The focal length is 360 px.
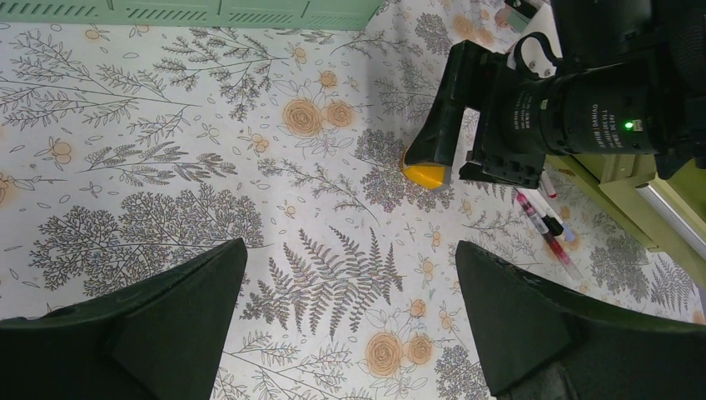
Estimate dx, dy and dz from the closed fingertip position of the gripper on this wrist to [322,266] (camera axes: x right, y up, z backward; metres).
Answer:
(-0.027, -0.038, -0.177)

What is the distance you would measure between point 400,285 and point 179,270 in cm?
27.8

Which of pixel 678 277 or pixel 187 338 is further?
pixel 678 277

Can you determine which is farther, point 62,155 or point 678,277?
point 678,277

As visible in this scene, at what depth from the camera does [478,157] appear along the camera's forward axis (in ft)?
0.938

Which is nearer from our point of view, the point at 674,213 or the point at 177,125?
the point at 177,125

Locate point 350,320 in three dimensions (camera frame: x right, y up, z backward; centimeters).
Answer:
(-0.3, -10.7, -32.8)

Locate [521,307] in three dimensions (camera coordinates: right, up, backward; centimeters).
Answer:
(4.3, -2.7, -9.2)

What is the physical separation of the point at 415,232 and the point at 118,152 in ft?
0.911

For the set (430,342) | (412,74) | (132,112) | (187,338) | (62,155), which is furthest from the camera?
(412,74)

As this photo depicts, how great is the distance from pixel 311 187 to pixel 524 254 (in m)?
0.286

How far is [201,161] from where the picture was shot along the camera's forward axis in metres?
0.299

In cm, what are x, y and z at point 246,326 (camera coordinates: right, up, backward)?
(-8.7, -9.9, -28.8)

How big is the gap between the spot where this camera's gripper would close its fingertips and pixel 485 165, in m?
0.183

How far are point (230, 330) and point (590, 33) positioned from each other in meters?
0.314

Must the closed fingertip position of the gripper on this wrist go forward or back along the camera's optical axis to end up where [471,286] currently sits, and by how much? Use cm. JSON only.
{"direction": "back", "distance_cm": 1.8}

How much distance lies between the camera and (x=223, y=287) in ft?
0.410

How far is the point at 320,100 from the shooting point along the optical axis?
36.2 cm

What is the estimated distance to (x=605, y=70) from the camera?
21.6cm

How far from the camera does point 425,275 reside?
374 mm

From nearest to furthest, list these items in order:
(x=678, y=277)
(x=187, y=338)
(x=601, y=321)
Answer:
1. (x=601, y=321)
2. (x=187, y=338)
3. (x=678, y=277)

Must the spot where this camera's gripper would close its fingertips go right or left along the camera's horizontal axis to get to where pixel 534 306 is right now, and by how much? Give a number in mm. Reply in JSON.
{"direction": "right", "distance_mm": 45}

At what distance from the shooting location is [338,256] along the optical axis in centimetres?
33.6

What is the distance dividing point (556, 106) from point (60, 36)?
14.56 inches

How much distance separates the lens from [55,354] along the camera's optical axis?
0.181 ft

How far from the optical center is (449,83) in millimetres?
294

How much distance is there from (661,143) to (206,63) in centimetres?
34.1
